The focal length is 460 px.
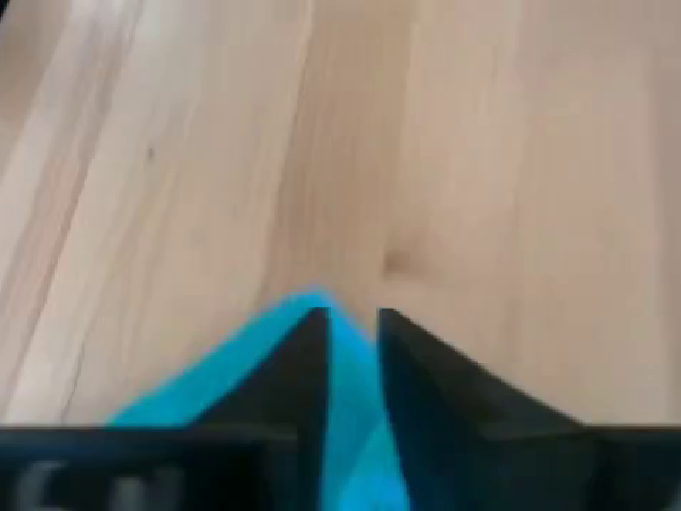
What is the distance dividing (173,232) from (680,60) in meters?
0.21

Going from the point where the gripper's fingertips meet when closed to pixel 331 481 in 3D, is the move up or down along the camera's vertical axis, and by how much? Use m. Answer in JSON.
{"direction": "down", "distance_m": 0.052}

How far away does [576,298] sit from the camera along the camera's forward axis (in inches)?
6.34

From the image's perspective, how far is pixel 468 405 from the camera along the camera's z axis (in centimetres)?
6.2

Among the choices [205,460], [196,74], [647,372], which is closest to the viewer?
[205,460]

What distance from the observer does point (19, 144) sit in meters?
0.22

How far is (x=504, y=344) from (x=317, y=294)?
6.9 cm

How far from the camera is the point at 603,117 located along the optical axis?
0.593 feet

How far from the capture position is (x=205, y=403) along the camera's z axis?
166 millimetres

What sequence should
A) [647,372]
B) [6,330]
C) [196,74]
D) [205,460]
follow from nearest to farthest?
1. [205,460]
2. [647,372]
3. [6,330]
4. [196,74]

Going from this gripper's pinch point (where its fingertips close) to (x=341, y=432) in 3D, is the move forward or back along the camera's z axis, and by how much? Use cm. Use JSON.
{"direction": "forward", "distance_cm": 4.0}

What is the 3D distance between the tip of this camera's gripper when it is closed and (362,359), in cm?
5.8

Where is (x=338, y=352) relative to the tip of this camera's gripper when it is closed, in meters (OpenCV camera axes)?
(-0.007, 0.016, 0.057)

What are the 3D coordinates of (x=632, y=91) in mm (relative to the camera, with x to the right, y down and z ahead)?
(113, -64, 182)

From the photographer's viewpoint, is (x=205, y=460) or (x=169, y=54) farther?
(x=169, y=54)

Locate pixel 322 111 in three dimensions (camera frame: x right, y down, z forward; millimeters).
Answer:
(-8, -63, 201)

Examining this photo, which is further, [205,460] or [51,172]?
[51,172]

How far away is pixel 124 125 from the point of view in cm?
21.6

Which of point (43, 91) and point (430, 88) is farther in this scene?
point (43, 91)

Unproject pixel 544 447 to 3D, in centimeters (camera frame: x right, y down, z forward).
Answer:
(1.9, 1.8, 4.3)

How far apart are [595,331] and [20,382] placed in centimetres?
21.9

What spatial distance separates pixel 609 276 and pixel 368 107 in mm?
113

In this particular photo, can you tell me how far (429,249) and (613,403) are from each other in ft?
0.25

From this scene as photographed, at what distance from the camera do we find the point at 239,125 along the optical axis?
205 mm

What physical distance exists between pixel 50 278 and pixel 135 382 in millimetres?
65

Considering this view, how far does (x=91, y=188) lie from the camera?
20.7 cm

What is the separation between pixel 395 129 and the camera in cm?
19.3
